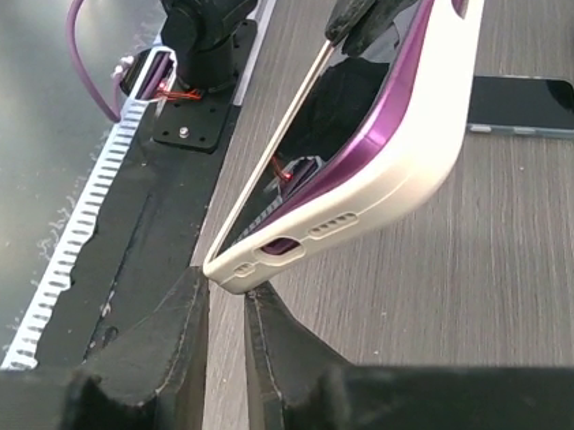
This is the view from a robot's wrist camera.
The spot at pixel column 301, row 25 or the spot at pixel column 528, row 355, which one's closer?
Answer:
the spot at pixel column 528, row 355
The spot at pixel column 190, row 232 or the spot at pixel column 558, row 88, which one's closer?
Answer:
the spot at pixel column 190, row 232
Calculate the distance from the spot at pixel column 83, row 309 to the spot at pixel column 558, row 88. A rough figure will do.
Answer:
52 centimeters
